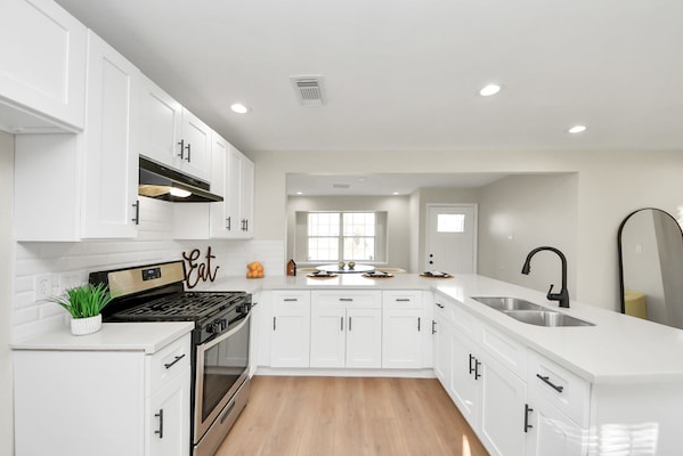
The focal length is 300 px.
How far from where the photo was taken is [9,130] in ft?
4.01

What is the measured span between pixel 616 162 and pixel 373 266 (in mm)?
5005

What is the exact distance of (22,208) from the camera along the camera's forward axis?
127 cm

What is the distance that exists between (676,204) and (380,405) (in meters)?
4.22

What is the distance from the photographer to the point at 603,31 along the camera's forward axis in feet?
4.86

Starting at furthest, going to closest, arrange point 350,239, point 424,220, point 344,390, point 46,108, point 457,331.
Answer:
1. point 350,239
2. point 424,220
3. point 344,390
4. point 457,331
5. point 46,108

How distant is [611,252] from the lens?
3.50 metres

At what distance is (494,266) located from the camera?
18.3 feet

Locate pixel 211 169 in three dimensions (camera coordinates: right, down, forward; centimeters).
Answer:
(-108, -49, 247)

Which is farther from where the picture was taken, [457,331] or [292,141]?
[292,141]

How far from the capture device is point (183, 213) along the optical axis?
2470mm

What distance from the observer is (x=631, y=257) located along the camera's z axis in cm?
346

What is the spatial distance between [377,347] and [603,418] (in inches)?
76.6

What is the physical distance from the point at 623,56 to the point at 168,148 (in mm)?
2748

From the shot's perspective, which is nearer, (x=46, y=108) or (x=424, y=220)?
(x=46, y=108)

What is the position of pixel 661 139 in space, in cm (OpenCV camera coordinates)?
(343, -94, 314)

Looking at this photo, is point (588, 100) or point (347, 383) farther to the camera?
point (347, 383)

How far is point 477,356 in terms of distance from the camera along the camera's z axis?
74.8 inches

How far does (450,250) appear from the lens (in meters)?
6.36

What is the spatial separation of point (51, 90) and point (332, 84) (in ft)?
4.80

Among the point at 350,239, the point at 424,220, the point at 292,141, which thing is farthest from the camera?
the point at 350,239

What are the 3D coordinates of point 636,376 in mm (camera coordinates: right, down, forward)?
(1016, 512, 999)

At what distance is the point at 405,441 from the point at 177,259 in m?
2.25
